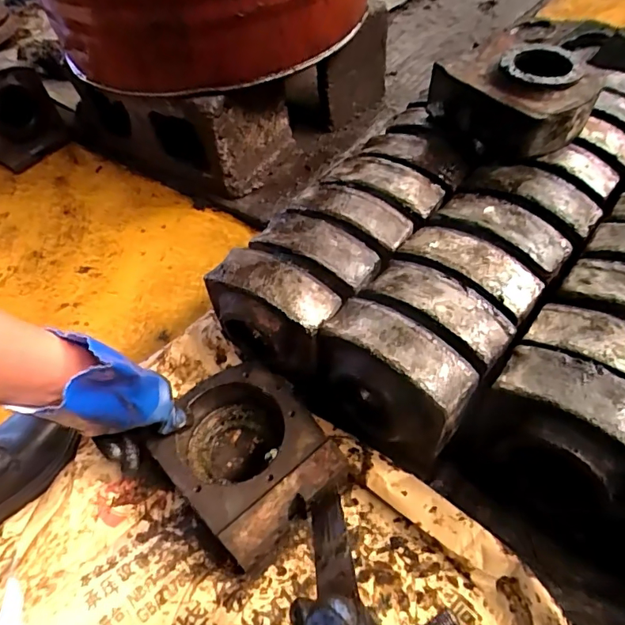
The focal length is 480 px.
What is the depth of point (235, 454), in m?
0.51
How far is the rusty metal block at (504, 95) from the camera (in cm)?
64.1
